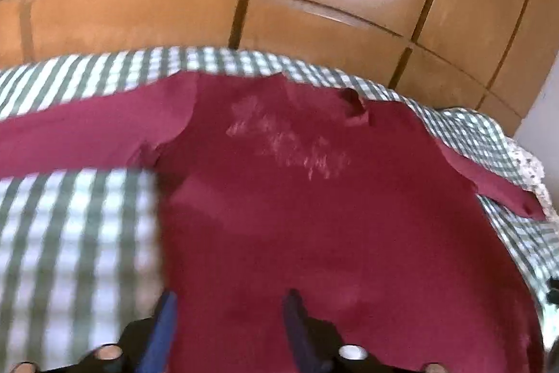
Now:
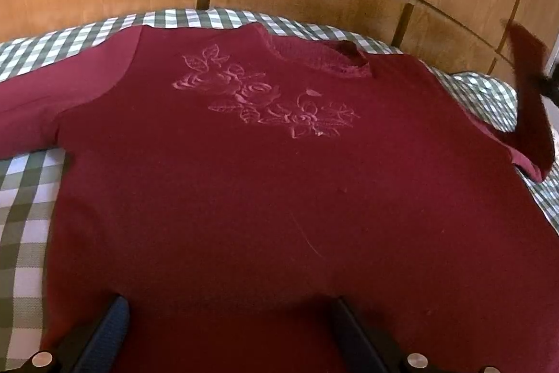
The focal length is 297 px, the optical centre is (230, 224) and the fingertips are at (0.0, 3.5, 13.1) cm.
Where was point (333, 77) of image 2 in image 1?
[339, 126]
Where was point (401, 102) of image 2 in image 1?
[386, 146]
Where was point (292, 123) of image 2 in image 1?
[309, 165]
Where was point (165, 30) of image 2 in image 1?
[214, 77]
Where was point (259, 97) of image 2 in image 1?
[287, 144]
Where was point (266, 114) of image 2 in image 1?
[293, 157]
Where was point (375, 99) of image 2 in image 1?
[370, 144]
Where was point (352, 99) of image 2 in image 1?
[352, 144]
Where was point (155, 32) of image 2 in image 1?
[207, 79]
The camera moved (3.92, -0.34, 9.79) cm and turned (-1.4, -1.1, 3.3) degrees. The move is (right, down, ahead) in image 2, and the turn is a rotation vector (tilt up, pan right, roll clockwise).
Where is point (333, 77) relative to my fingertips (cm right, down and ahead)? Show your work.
Same point in image 1: (339, 126)
Lens distortion: too large to triangulate
Depth by eye ≈ 23.0 cm
Right of the camera ≈ 9.2 cm
Down from the camera ≈ -13.0 cm
Offset = (right, down, depth) - fingertips = (9.2, -13.0, 23.0) - (0.0, 3.5, 13.1) = (9.2, -16.5, 9.9) cm
Would closing now pinch that exact spot? no
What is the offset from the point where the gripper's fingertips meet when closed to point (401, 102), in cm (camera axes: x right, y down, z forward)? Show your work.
Same point in image 1: (386, 146)
Lens distortion: too large to triangulate
Depth by eye ≈ 22.7 cm
Right of the camera ≈ 16.0 cm
Down from the camera ≈ -11.3 cm
Offset = (right, down, depth) - fingertips = (16.0, -11.3, 22.7) - (0.0, 3.5, 13.1) = (16.0, -14.8, 9.6) cm
Would closing now pinch that exact spot? no
